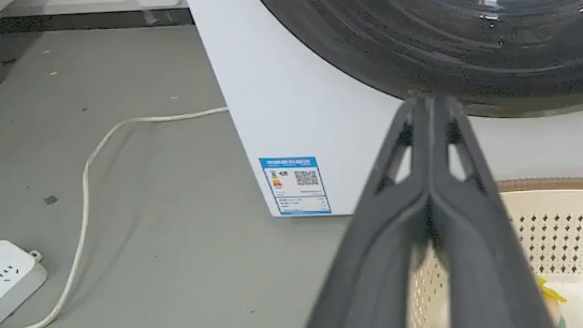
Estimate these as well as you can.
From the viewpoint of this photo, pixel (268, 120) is 24.0 in away.
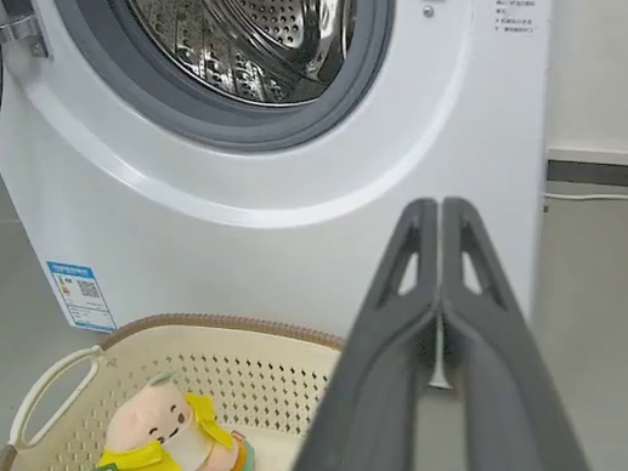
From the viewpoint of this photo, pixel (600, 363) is 28.3 in away.
